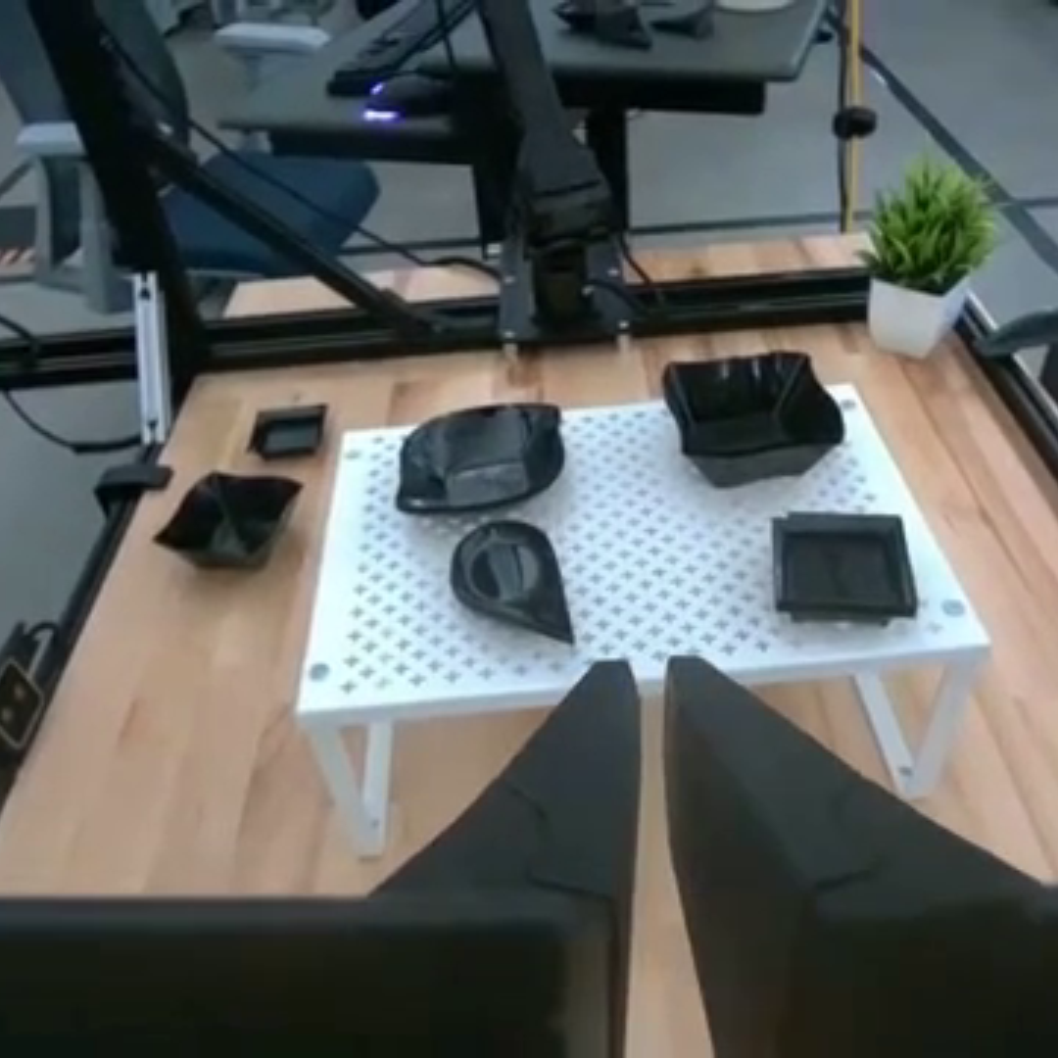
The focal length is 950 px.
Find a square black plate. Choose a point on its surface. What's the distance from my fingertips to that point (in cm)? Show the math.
Where the fingertips would meet: at (659, 696), depth ≈ 10.9 cm
Square black plate: at (841, 553), depth ≈ 45.9 cm
Forward = object depth - fingertip depth = 45.9 - 10.9 = 35.0 cm
Right of the fingertips ≈ 12.2 cm
Down from the fingertips ≈ -0.9 cm
Straight-line distance = sqrt(forward^2 + right^2 + down^2) = sqrt(35.0^2 + 12.2^2 + (-0.9)^2) = 37.1 cm
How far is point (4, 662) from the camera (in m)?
0.580
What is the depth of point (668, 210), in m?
3.101
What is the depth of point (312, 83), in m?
1.329
